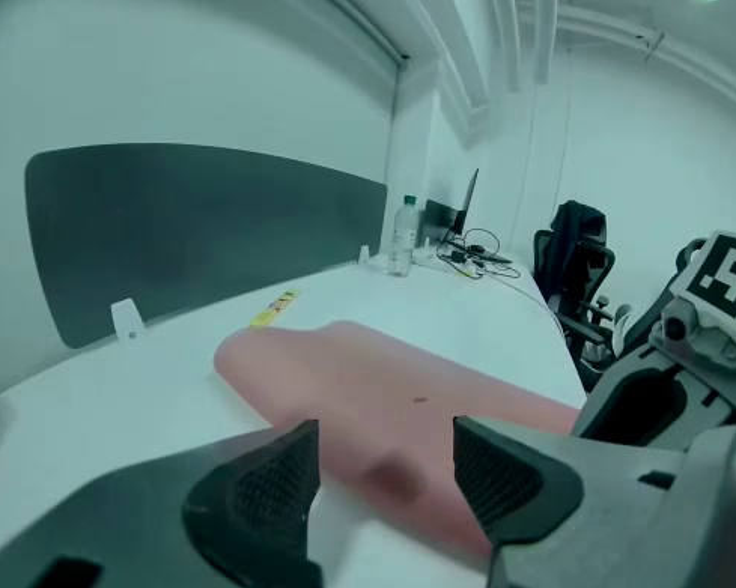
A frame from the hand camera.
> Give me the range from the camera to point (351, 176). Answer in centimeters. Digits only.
56.1
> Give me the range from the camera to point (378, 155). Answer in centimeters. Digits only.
106.6
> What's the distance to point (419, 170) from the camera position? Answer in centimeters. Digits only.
108.3
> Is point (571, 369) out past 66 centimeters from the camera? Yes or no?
no
